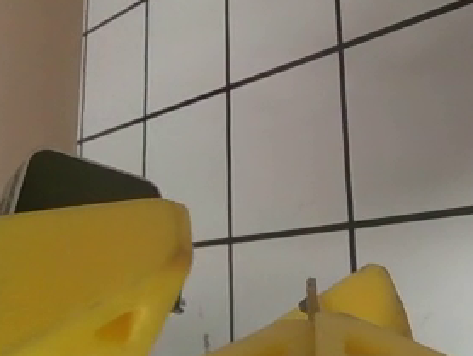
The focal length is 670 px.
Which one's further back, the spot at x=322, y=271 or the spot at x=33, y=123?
It's the spot at x=33, y=123.

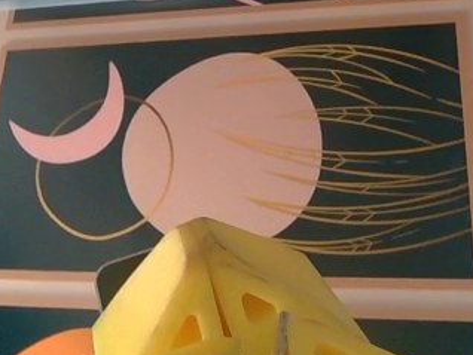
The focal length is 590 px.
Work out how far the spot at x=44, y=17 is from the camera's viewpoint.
832mm, roughly.

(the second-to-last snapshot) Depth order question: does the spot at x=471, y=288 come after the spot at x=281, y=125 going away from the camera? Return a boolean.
false

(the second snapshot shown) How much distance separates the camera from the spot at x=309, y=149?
It's about 694mm away.

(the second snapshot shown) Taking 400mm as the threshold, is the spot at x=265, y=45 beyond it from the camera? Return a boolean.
true

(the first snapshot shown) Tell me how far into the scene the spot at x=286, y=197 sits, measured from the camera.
Depth: 397mm.

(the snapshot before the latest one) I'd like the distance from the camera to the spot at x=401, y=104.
About 338mm from the camera.

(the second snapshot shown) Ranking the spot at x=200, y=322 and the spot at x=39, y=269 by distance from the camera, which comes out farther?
Probably the spot at x=39, y=269.

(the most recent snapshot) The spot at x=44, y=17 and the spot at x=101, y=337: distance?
My estimate is 799mm.

